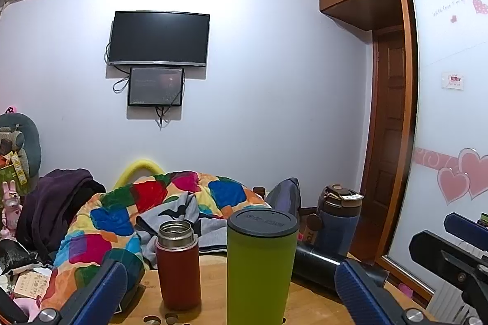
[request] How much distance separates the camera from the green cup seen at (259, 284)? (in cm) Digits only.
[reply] 21.4
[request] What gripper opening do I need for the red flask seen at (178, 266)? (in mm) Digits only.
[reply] 58
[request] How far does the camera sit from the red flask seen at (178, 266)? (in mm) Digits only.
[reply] 319
